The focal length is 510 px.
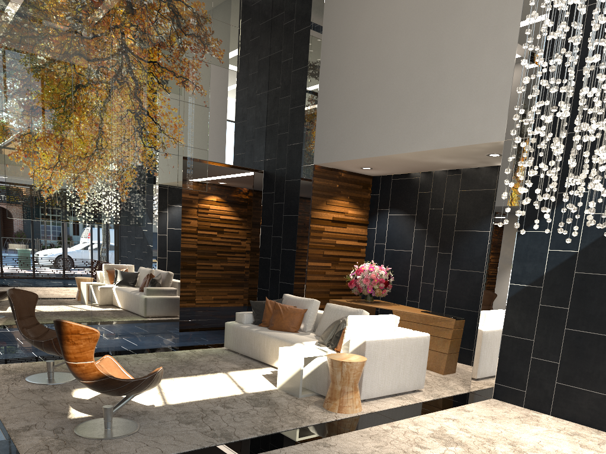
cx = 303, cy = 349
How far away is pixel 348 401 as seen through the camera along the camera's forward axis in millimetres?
4877

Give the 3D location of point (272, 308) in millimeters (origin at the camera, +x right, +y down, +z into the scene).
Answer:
(-415, -553, 6950)

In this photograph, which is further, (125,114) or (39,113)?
(125,114)

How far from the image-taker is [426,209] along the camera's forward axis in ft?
25.8

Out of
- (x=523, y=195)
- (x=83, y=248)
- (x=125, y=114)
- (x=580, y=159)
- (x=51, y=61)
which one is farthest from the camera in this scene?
(x=83, y=248)

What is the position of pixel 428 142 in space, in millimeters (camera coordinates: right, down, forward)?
(1524, -2527, 6214)

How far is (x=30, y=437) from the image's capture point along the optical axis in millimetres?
3815

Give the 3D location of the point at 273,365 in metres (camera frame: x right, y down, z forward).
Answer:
(-0.37, 0.20, 6.43)

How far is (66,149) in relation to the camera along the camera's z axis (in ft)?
20.1

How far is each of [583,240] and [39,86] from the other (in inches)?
240

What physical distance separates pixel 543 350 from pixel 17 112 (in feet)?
20.8

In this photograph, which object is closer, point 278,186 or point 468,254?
point 468,254

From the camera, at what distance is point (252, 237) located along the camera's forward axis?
9.34 metres

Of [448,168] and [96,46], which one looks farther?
[448,168]

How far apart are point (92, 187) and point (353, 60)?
395 centimetres

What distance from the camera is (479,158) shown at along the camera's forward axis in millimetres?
6525

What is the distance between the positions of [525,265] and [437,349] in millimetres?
1810

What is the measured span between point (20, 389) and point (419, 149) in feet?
17.2

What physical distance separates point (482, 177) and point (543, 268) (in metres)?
2.44

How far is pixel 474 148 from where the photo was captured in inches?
233

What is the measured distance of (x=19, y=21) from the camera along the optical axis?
5603 millimetres

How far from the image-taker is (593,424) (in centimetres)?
495

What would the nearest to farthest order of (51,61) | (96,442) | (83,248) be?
(96,442)
(51,61)
(83,248)
